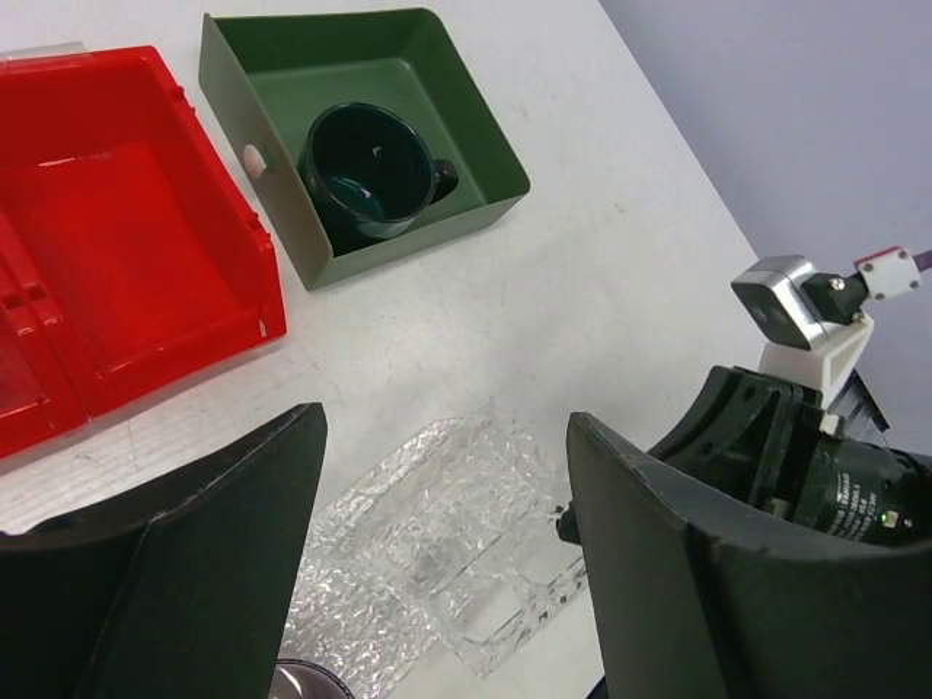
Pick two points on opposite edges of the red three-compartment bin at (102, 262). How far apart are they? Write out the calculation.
True span ≈ 20.1 cm
Endpoints: (143, 47), (143, 395)
Span in pixels = 395 - 47 = 348 px
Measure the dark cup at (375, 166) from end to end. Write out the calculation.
True span ≈ 9.1 cm
Endpoints: (348, 104), (404, 232)
Span in pixels = √((404 - 348)² + (232 - 104)²) = 140 px
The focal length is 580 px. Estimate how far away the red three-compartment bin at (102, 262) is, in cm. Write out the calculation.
Distance from the camera = focal length · true span / span in pixels = 580 · 20.1 / 348 = 33.5 cm
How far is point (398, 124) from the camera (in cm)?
39.0
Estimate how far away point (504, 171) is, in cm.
48.7
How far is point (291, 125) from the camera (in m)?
0.448
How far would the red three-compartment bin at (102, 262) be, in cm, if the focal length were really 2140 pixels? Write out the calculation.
Distance from the camera = focal length · true span / span in pixels = 2140 · 20.1 / 348 = 123.6 cm
